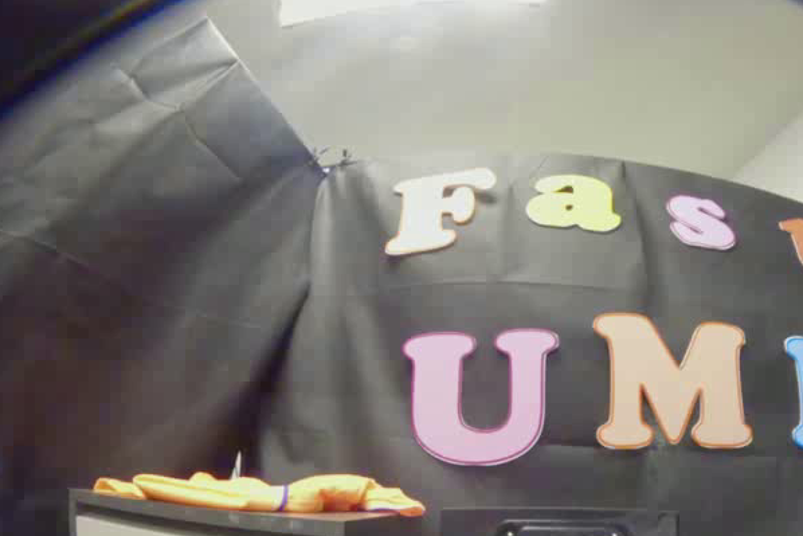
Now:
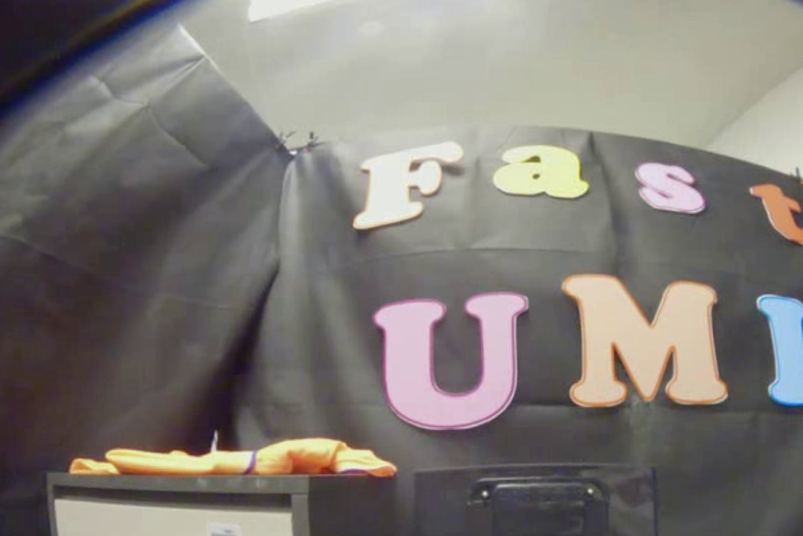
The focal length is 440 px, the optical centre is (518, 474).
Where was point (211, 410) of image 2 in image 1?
[237, 431]
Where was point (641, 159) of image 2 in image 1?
[672, 191]
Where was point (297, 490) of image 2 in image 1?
[332, 534]
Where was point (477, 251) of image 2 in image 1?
[509, 284]
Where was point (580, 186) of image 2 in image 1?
[612, 219]
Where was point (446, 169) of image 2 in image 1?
[479, 197]
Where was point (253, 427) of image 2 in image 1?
[277, 451]
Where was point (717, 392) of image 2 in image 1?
[742, 436]
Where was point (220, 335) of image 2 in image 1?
[249, 356]
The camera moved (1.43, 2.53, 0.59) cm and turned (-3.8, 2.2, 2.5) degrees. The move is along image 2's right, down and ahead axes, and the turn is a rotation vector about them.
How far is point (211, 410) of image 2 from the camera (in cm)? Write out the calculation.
In image 1: (237, 431)
Lens distortion: too large to triangulate
Depth ≈ 74.2 cm
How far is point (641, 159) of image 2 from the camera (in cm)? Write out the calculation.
In image 1: (672, 191)
Lens distortion: too large to triangulate
Depth ≈ 84.8 cm
